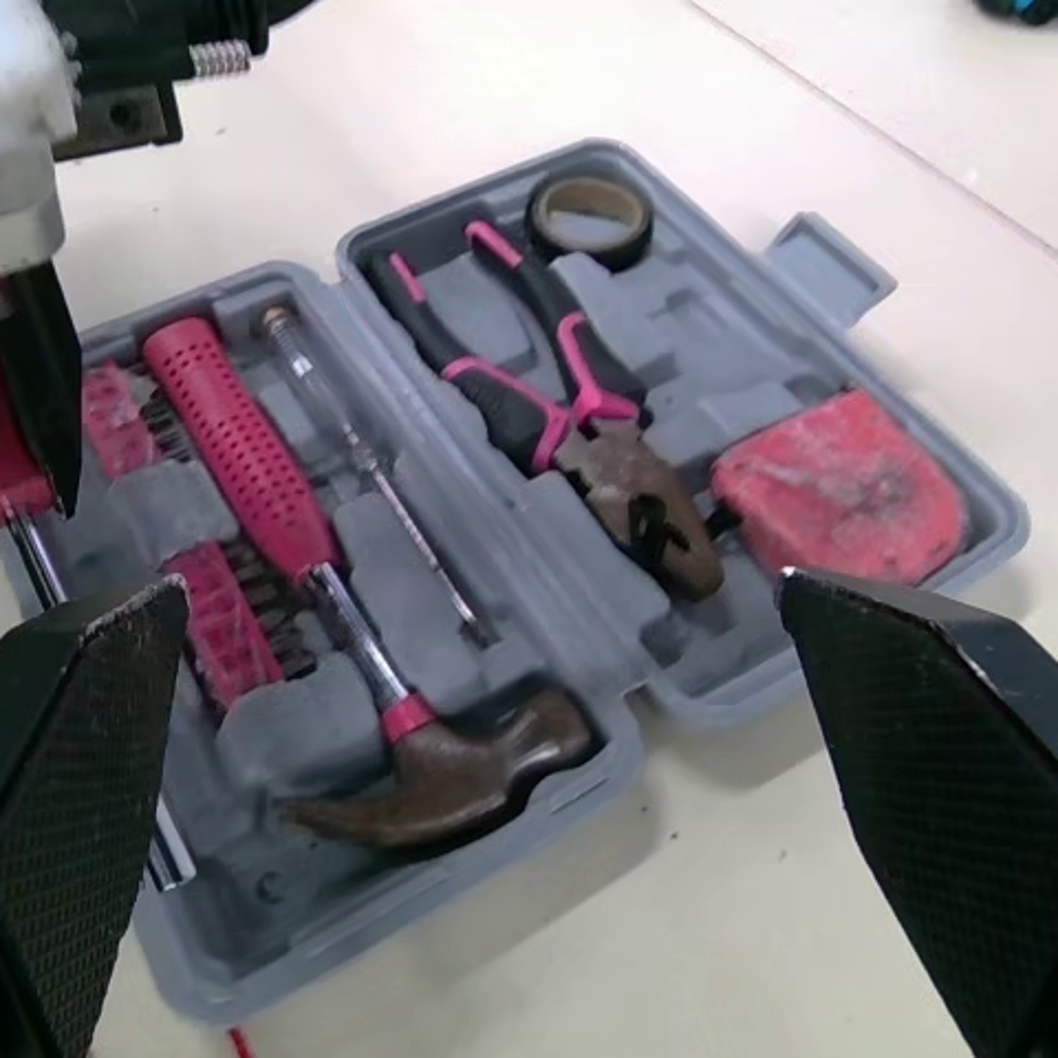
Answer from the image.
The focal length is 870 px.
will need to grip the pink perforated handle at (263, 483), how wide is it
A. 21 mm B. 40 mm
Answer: A.
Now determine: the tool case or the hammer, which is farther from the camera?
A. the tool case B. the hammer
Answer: A.
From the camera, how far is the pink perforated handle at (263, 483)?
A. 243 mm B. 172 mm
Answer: A.
